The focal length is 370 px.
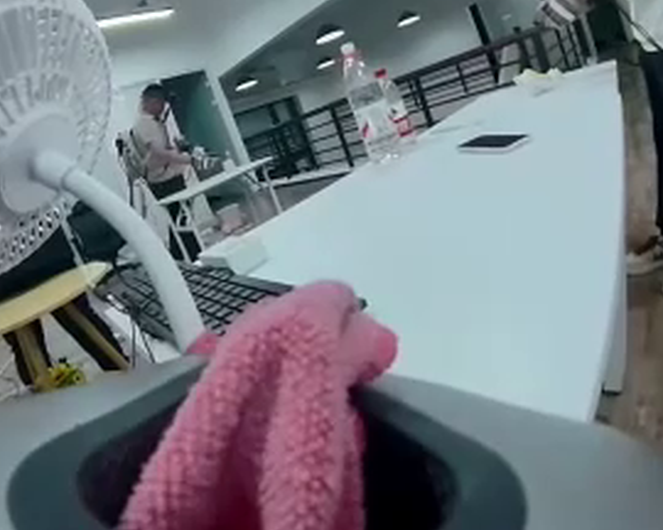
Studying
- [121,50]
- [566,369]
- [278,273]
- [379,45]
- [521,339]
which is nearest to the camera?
[566,369]

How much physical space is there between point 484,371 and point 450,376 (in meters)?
0.019

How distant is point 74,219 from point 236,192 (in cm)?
195.9

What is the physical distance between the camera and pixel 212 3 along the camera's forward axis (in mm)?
4146

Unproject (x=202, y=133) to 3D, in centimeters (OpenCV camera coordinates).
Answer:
(-179.0, -179.6, 469.1)

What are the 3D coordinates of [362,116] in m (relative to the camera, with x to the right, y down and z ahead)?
(0.079, -0.344, 0.821)

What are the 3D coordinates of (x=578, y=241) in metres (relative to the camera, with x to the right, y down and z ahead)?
(0.197, -0.010, 0.278)

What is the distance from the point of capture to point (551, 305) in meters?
0.230

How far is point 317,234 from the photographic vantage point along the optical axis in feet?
1.767

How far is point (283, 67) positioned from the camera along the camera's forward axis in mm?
4875

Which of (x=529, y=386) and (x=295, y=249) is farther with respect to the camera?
(x=295, y=249)

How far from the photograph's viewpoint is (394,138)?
2.724ft

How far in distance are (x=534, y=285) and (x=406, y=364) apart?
0.350ft

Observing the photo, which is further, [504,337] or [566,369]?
[504,337]

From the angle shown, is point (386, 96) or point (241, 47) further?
point (241, 47)

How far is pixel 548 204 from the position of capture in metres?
0.353

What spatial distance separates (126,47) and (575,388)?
550.5cm

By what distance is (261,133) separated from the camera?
4.928 m

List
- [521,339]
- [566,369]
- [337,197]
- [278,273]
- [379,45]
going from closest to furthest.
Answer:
[566,369]
[521,339]
[278,273]
[337,197]
[379,45]

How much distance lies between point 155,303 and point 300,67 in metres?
5.463

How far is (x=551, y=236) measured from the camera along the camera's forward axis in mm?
300

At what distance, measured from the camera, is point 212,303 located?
374 millimetres

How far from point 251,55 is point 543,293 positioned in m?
5.162
